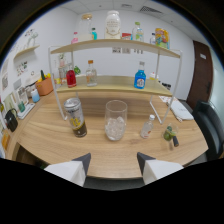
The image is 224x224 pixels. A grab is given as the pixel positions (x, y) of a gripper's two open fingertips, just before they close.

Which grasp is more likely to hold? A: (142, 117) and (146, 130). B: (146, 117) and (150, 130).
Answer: B

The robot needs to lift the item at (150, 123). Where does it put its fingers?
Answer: [[147, 117], [152, 130]]

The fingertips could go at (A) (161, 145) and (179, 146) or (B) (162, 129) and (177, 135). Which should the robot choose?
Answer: B

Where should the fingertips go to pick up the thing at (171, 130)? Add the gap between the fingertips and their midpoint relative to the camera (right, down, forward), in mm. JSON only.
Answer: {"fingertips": [[161, 133], [177, 136]], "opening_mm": 88, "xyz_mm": [240, 94, 294]}

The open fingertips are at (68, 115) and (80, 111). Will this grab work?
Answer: No

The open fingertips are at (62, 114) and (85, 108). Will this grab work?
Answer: Yes

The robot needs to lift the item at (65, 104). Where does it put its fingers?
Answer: [[62, 113], [85, 107]]

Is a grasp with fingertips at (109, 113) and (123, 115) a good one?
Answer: No

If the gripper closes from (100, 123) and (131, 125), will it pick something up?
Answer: No

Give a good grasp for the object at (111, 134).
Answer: [[102, 113], [130, 115]]

